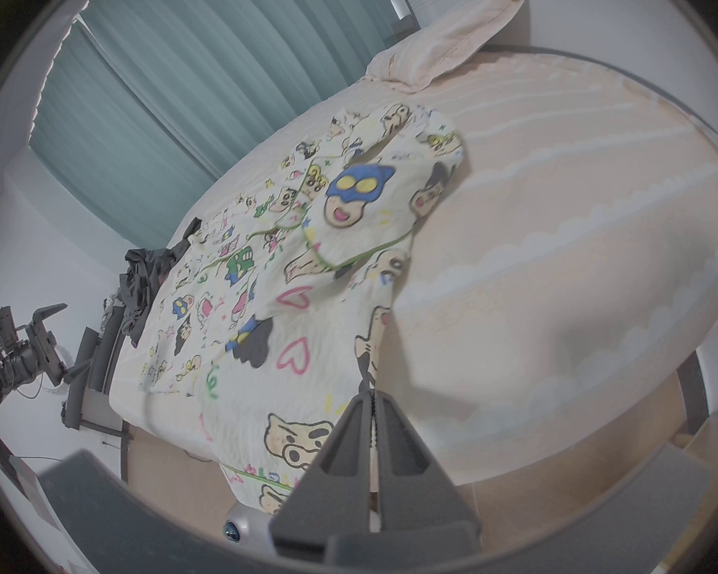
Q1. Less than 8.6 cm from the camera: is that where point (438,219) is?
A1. no

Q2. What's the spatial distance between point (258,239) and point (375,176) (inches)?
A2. ~7.3 in

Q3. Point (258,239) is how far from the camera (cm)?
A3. ~25.1 cm

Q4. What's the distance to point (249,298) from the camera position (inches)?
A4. ~7.9 in

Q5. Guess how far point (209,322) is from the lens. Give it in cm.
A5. ~22.3 cm

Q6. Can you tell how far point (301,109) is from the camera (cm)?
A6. ~117.1 cm

